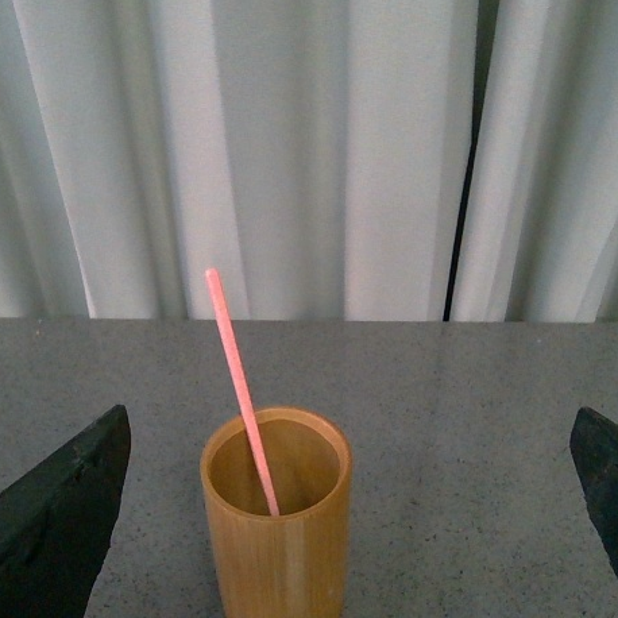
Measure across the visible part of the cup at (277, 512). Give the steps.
Real size ≈ 7.3 cm
Edge pixels: (207, 512), (347, 512)
Size in pixels = 347 − 207 = 140 px
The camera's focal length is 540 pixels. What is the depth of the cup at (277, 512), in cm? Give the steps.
Depth = focal length × real size ÷ size in pixels = 540 × 7.3 ÷ 140 = 28.2 cm
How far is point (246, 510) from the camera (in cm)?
33.0
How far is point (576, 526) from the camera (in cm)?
39.7
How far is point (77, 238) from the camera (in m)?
0.60
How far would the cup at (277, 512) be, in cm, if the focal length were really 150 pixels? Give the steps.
Depth = focal length × real size ÷ size in pixels = 150 × 7.3 ÷ 140 = 7.8 cm
